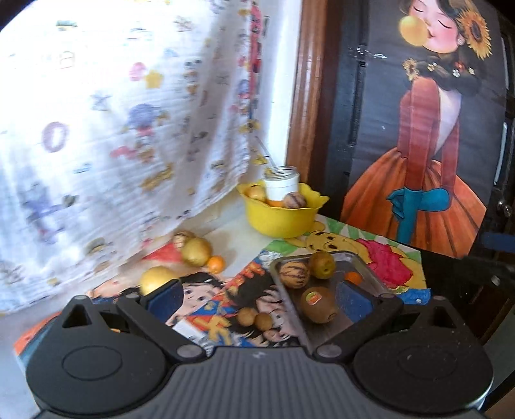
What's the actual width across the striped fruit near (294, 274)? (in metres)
0.052 m, roughly.
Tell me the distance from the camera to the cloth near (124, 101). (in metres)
Somewhere near 0.232 m.
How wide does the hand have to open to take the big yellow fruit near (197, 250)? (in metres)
Just about 0.051 m.
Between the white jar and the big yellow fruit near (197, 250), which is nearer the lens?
The big yellow fruit is nearer the lens.
